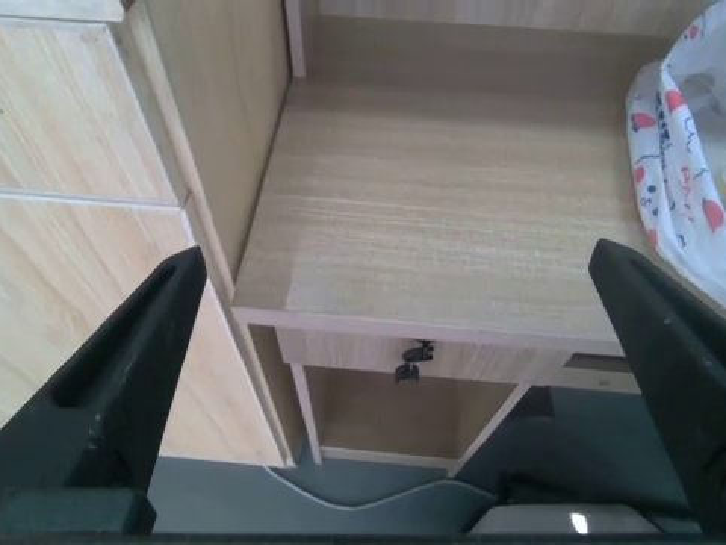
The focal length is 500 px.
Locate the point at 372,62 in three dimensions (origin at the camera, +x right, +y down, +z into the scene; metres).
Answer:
(0.012, -0.254, 0.613)

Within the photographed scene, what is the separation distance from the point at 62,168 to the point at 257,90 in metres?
0.202

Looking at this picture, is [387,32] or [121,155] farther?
[387,32]

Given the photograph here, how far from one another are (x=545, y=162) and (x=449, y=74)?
16.9 cm

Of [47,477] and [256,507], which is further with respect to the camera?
[256,507]

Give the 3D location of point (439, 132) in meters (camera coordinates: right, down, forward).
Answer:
(0.082, -0.149, 0.543)

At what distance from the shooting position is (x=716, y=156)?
0.529m

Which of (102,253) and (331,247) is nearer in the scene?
(102,253)

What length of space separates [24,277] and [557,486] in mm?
984

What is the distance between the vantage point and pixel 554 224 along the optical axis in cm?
47.8

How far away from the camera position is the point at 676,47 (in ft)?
1.657

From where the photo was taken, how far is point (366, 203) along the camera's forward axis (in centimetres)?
48.2

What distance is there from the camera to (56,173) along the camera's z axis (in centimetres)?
31.2

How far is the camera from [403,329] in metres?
0.418

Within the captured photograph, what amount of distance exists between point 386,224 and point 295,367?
21.7 cm

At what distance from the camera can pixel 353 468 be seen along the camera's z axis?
39.43 inches

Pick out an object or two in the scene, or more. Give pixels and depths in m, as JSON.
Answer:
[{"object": "counter", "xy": [472, 197], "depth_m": 0.493}]

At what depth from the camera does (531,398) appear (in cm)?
110.3
